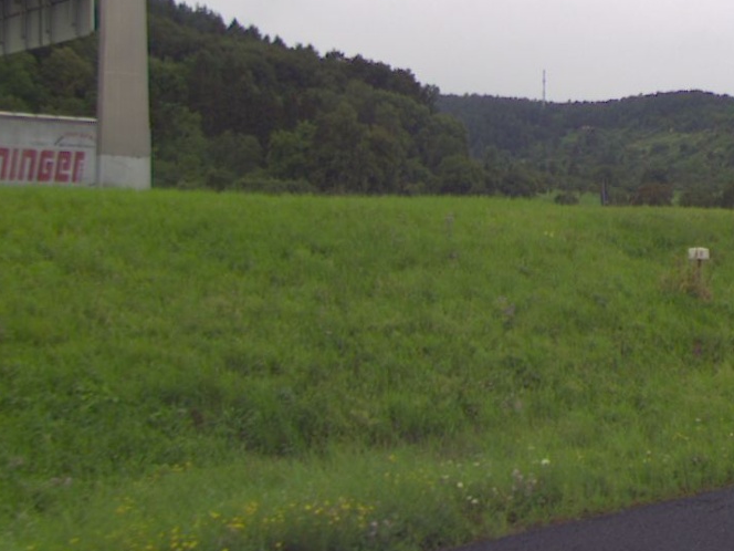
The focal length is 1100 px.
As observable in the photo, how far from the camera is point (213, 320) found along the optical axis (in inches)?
410

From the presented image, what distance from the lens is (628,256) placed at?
16.2 meters

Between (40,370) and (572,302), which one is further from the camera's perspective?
(572,302)

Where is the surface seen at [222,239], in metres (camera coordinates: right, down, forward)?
(-1.70, -0.42, 13.49)

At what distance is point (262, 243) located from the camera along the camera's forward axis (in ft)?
45.0

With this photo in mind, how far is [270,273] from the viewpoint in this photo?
12.6 m

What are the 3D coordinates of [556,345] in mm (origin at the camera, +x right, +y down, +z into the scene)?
(1993, 707, 11335)

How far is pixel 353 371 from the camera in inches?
391

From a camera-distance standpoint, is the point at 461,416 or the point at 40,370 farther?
the point at 461,416

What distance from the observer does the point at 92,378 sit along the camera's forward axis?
347 inches

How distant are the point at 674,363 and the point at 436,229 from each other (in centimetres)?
514

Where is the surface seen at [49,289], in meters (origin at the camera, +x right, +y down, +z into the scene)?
(-2.97, 0.11, 10.78)

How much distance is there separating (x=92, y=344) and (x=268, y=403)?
1.56 metres

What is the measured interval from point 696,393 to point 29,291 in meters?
6.30

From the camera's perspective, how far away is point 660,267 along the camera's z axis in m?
16.2

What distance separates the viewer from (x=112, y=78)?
2336 centimetres

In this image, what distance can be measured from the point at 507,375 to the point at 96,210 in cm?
613

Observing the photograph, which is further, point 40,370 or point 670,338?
point 670,338

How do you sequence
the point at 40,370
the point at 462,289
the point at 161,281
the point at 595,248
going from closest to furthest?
the point at 40,370, the point at 161,281, the point at 462,289, the point at 595,248

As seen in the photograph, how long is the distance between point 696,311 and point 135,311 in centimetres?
703

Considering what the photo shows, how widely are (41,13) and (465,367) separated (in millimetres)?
22177

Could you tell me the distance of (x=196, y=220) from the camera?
46.8 ft

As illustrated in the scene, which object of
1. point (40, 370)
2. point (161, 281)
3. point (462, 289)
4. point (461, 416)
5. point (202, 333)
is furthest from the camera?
point (462, 289)
